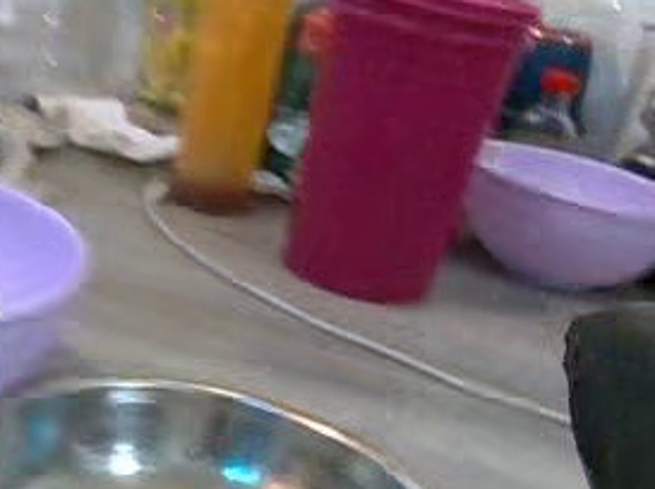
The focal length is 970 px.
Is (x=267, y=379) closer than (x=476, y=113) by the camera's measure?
Yes

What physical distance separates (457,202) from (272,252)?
0.108 m

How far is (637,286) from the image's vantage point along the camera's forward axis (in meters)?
0.658

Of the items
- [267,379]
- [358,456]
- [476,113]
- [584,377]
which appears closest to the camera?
[584,377]

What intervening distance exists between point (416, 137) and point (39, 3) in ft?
1.466

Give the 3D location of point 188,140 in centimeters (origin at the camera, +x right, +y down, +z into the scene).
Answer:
(-8.6, -6.4, 59.6)

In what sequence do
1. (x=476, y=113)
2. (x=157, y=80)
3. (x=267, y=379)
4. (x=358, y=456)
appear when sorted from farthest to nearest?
(x=157, y=80)
(x=476, y=113)
(x=267, y=379)
(x=358, y=456)

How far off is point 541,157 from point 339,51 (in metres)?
0.244

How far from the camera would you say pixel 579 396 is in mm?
104

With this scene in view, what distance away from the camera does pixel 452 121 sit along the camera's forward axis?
498 millimetres

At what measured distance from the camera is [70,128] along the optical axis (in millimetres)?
670

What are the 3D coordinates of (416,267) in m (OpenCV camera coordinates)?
(0.045, 0.012, 0.528)

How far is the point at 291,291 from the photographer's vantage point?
515 mm

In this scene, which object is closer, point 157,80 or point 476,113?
point 476,113

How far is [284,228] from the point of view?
605mm

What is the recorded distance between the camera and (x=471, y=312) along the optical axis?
1.793 feet

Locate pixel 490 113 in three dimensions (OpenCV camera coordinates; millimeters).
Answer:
(79, -65, 508)

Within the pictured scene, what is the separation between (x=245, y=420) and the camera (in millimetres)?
310

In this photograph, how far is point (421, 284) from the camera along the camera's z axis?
1.759 ft

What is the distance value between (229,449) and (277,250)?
266 mm

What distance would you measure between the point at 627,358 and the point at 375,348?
1.230 ft

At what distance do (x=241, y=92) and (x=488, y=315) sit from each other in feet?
0.626
